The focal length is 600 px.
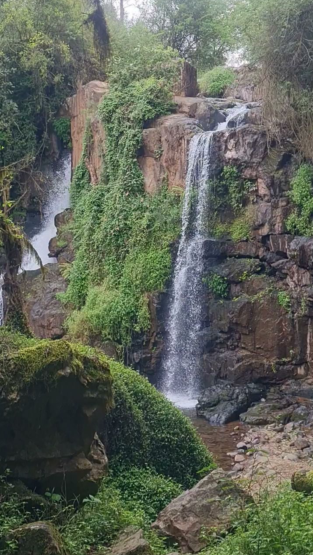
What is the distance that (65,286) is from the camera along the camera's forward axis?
730 inches

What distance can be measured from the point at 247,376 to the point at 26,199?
10729 mm

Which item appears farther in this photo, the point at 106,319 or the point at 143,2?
the point at 143,2

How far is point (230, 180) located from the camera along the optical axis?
15.8 meters

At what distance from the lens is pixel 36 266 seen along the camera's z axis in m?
19.8

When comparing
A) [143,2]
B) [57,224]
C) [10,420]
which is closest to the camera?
[10,420]

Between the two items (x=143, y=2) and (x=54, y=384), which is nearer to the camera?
(x=54, y=384)

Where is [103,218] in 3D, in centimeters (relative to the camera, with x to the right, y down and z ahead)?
(-162, -181, 1834)

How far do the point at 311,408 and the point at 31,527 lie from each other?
8.85 meters

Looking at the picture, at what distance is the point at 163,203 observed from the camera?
55.7 ft

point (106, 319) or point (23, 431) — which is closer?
point (23, 431)

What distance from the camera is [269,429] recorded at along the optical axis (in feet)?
40.4

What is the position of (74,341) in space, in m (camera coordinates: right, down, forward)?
(-2.16, 1.69, 15.95)

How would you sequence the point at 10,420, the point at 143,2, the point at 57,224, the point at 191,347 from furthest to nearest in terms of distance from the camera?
the point at 143,2
the point at 57,224
the point at 191,347
the point at 10,420

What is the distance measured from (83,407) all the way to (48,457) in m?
0.69

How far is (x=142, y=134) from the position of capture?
58.5ft

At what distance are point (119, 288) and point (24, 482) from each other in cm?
1023

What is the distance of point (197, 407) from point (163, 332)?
2.54 meters

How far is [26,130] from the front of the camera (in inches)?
866

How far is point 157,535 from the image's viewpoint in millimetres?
6858

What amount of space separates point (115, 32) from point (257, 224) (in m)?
11.4

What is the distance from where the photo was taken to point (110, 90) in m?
19.5

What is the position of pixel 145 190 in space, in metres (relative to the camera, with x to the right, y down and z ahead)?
(-0.34, -2.57, 17.77)
